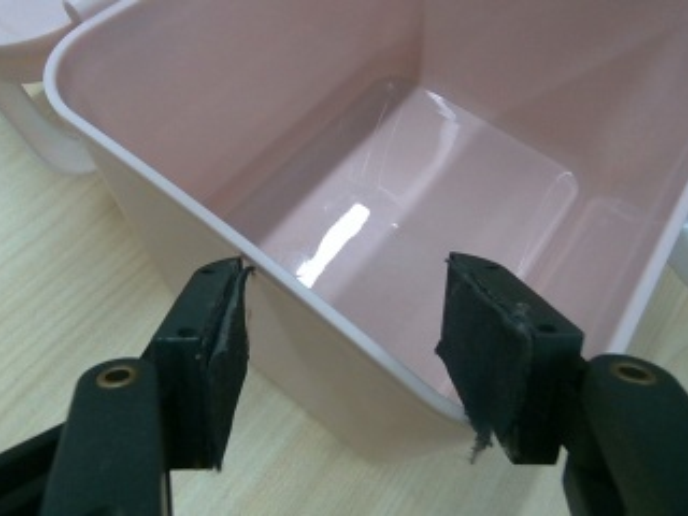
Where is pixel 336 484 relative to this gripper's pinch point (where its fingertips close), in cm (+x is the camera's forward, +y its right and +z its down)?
(7.8, -0.5, 8.7)

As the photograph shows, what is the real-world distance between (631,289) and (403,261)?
0.152 m

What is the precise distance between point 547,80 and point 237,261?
0.233 metres

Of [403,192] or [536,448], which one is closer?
[536,448]

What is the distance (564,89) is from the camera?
0.257 metres

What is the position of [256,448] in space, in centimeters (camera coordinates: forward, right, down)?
(19.5, -3.7, 8.1)

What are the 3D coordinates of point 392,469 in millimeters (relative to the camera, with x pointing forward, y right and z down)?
(196, 20, 89)

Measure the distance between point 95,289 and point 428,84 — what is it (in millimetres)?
235

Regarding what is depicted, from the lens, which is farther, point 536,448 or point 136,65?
point 136,65

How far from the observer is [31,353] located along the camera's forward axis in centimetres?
20.3

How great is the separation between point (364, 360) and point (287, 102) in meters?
0.186

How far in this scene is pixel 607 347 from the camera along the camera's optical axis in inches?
3.46

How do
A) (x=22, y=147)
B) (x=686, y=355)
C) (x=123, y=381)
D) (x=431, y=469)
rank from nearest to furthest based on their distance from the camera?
(x=123, y=381) < (x=431, y=469) < (x=686, y=355) < (x=22, y=147)

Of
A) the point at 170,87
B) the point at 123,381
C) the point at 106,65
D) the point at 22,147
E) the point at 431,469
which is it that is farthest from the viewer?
the point at 22,147

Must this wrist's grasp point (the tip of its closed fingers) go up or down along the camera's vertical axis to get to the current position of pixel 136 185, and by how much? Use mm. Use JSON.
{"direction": "up", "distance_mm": 24}

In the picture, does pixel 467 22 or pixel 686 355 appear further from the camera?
pixel 467 22

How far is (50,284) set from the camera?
220 millimetres

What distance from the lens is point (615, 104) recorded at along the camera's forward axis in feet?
0.806

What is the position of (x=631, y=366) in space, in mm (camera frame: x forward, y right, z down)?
(69, 40, 15)

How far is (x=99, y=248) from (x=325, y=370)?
0.559 ft

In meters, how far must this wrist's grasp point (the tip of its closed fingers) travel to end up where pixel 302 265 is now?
0.126

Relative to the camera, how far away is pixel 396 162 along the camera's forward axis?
27.7cm

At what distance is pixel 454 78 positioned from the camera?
0.293 meters

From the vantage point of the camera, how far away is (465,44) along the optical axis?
0.274m

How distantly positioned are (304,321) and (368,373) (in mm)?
16

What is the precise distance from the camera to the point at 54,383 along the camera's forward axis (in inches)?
7.80

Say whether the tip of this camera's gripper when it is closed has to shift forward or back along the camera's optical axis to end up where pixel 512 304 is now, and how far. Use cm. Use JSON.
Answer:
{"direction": "back", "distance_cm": 3.4}
